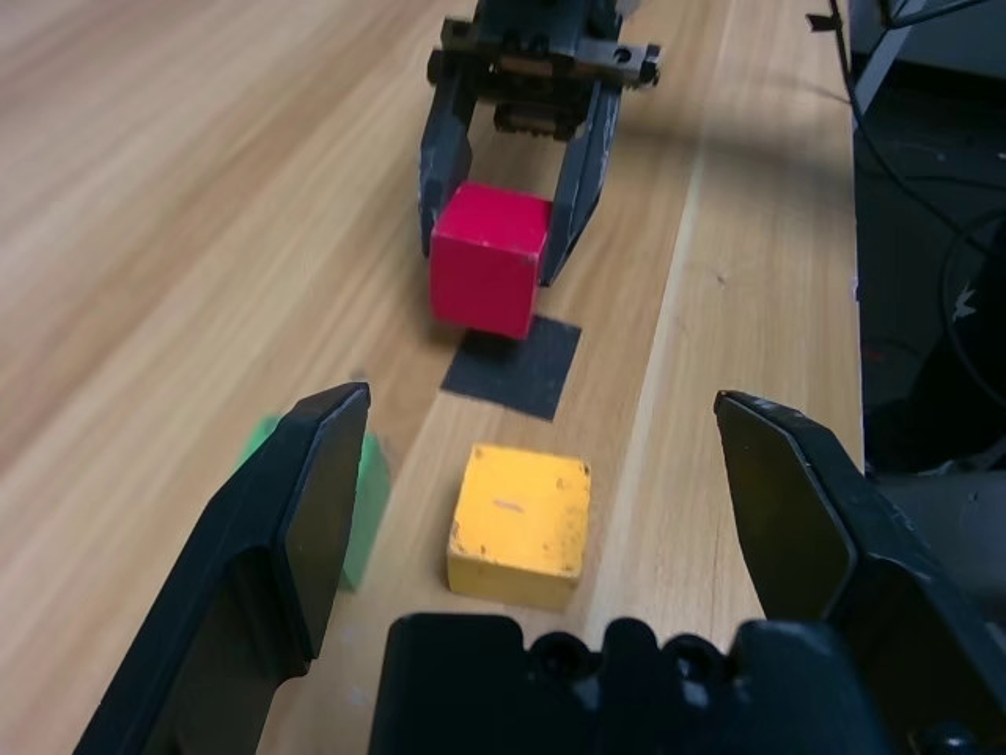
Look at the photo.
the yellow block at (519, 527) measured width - 4.0 centimetres
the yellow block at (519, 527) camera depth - 18.4 centimetres
